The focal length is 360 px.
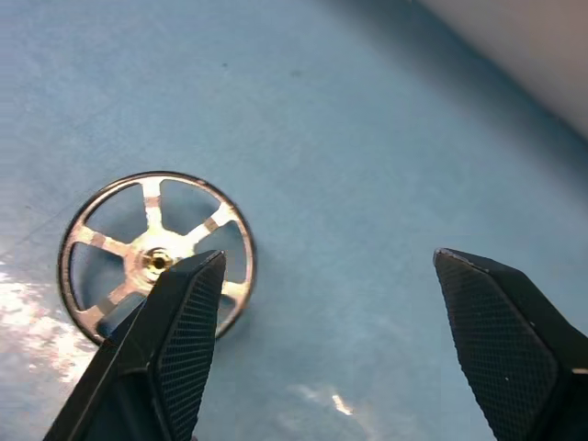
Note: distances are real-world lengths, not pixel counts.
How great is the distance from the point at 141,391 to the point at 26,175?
16.5 cm

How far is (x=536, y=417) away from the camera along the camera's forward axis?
0.206 ft

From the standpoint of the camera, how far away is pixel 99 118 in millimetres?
197

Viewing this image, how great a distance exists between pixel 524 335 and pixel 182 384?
6.5cm

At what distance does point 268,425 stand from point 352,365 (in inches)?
2.18

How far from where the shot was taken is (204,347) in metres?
0.084

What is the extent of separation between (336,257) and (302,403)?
84 millimetres

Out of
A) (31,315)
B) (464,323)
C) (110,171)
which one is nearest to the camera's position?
(464,323)

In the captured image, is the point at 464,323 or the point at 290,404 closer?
the point at 464,323

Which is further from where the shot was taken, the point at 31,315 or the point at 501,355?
the point at 31,315

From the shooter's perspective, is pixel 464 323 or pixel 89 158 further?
pixel 89 158

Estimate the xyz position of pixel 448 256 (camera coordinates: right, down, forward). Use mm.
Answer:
(43, 10, 97)

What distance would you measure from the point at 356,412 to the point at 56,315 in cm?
15.7

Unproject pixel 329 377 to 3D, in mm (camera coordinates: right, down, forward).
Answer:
(22, 86, 199)

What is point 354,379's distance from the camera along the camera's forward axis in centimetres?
20.1

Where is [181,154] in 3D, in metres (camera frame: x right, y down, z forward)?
(-0.061, -0.037, 0.202)

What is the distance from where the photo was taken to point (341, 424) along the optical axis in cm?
19.3

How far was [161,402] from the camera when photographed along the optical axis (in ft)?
0.203

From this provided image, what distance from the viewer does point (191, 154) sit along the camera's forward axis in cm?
20.4

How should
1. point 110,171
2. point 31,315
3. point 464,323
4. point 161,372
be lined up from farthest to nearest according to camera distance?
point 110,171, point 31,315, point 464,323, point 161,372

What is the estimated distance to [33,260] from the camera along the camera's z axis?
16.3 centimetres

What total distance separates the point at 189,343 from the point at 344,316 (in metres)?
0.153

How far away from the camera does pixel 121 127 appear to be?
199mm
